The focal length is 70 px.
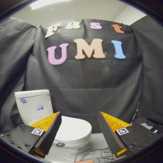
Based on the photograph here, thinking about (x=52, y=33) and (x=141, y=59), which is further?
(x=52, y=33)

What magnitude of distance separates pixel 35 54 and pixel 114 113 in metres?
1.35

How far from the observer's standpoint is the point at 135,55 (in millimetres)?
688

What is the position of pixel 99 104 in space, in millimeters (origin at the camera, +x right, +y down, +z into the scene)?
(201, 285, 753)

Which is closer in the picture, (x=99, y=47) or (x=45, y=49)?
(x=99, y=47)

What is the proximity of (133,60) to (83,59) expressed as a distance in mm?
600

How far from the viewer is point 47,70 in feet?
2.69

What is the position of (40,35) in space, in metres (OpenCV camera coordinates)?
(-0.636, -0.851, 0.805)

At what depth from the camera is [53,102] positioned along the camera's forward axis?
0.80m

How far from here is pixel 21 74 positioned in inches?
29.26

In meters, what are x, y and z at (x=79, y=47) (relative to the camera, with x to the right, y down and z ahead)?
(-0.024, -0.435, 0.746)

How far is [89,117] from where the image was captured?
760 mm

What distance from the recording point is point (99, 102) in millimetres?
754

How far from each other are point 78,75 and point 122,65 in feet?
1.64

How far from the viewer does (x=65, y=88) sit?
31.06 inches

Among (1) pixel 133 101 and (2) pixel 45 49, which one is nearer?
(1) pixel 133 101

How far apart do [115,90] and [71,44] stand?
0.77 metres

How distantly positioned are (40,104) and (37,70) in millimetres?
547

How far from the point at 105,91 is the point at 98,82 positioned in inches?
5.56

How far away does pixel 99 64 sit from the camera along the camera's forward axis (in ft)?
2.43

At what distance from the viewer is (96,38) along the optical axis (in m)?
0.73
